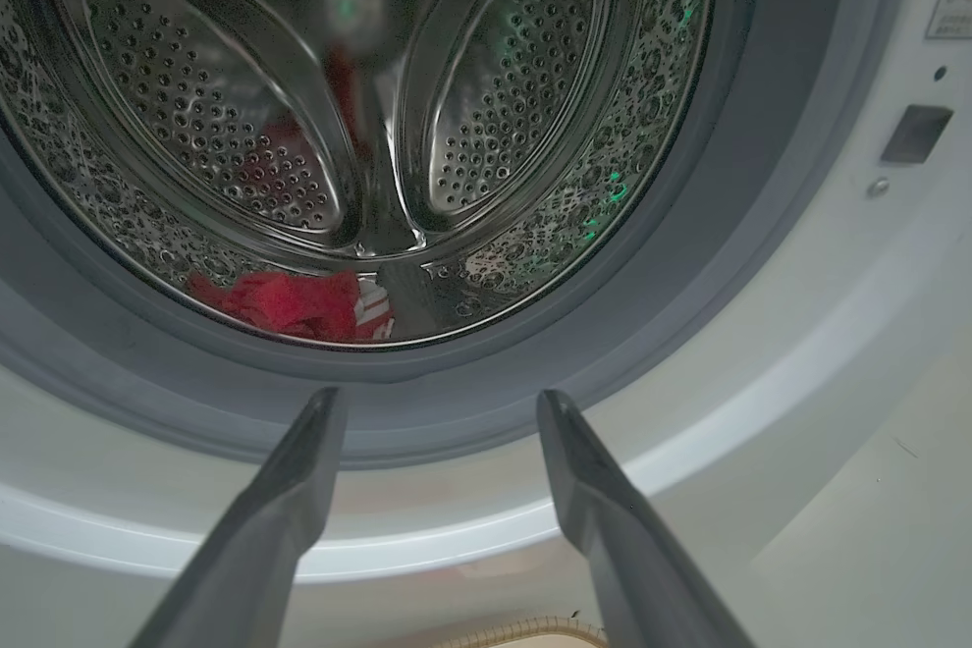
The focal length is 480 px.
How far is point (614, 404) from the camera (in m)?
0.23
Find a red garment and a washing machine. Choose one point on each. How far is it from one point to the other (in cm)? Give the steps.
Red garment: pixel (290, 304), depth ≈ 24.9 cm
Washing machine: pixel (678, 193), depth ≈ 19.6 cm
Gap across the image ≈ 18.3 cm
Depth gap = 24.9 - 19.6 = 5.3 cm
Distance = √(gap across the image² + depth gap²) = √(18.3² + 5.3²) = 19.1 cm
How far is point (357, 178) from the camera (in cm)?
49.1
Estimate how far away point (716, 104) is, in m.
0.17
